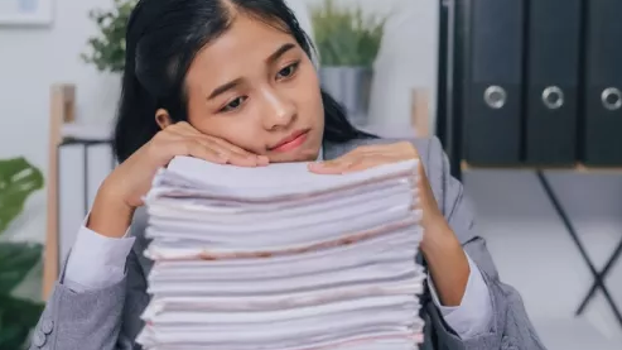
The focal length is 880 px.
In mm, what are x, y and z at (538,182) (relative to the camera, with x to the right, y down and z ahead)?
(472, 16, 1823)

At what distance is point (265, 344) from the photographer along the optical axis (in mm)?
585

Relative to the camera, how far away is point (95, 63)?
165cm

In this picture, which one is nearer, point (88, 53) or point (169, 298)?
point (169, 298)

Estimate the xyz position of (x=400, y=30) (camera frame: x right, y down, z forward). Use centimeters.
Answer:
(18, -29, 176)

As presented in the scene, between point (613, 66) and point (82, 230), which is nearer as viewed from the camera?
point (82, 230)

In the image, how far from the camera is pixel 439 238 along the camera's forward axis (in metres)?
0.74

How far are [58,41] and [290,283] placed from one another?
52.7 inches

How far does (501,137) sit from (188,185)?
957 millimetres

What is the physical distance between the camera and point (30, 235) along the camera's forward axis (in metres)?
1.85

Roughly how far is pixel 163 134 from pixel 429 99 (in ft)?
3.10

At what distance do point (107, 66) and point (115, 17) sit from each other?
4.0 inches

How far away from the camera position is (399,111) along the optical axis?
1794 mm

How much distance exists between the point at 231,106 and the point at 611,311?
1.30 meters

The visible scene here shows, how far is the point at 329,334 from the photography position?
586mm

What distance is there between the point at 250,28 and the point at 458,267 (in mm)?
295

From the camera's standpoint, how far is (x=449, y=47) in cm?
175

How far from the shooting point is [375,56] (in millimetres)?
1602

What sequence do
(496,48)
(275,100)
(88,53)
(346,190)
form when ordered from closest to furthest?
(346,190) < (275,100) < (496,48) < (88,53)

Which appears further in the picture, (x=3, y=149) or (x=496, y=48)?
(x=3, y=149)

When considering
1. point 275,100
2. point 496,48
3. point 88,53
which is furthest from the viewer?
point 88,53

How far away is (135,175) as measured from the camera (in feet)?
2.59

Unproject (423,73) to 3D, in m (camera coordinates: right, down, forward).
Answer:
(0.23, -0.21, 1.78)
